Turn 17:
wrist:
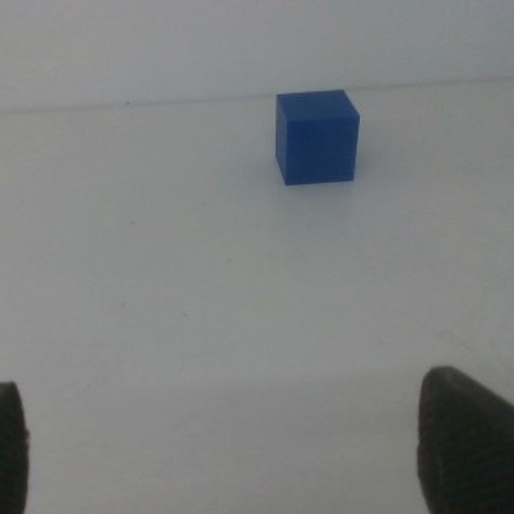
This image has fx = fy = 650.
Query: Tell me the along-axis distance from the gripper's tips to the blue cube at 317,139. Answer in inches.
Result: 13.5 inches.
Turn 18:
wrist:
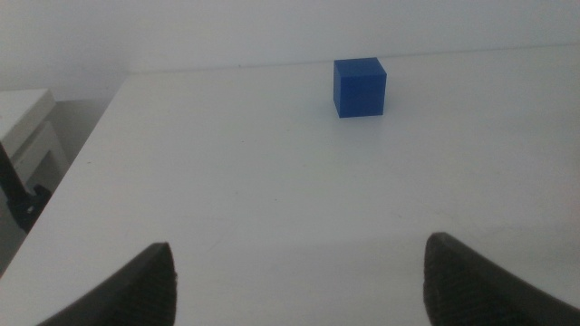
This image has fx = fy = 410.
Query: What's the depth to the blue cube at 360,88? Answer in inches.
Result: It's roughly 17.5 inches from the lens.
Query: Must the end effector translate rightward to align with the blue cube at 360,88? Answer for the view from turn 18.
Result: Yes
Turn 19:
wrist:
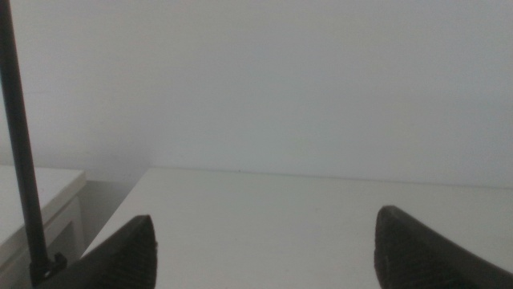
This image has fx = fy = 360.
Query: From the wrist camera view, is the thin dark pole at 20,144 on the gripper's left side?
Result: Yes
